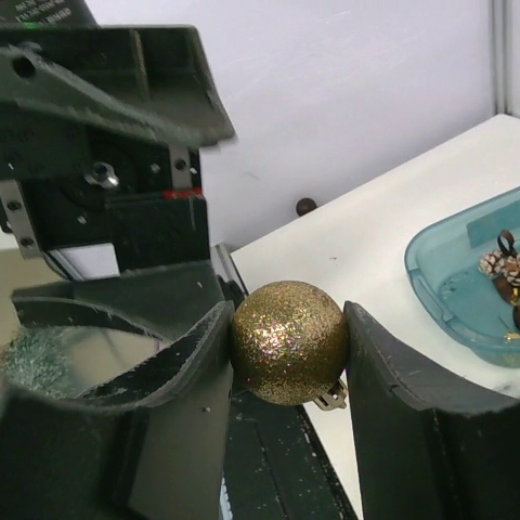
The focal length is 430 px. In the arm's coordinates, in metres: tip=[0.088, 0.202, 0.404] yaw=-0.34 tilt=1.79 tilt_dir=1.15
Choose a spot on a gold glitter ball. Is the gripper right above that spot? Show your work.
Gold glitter ball: pixel (289, 352)
Spot straight below the gripper: below the picture
Error right in the picture ≈ 0.005 m
Error up in the picture ≈ -0.032 m, ignoring height (the point only appears above the landing spot because of the viewpoint)
Picture right, in the arm's axes = (cos(yaw), sin(yaw)) = (cos(-0.34), sin(-0.34)) = (0.943, -0.333)
Picture up, in the arm's axes = (-sin(yaw), cos(yaw)) = (0.333, 0.943)
Move = error right × picture right + error up × picture up = 0.005 × (0.943, -0.333) + (-0.032) × (0.333, 0.943) = (-0.006, -0.032) m
Target = tip + move = (0.088, 0.202) + (-0.006, -0.032) = (0.082, 0.170) m
Length of the move = √((-0.006)² + (-0.032)²) = 0.033 m
Lined up (within 0.02 m)? 0.033 ≥ 0.02, so no
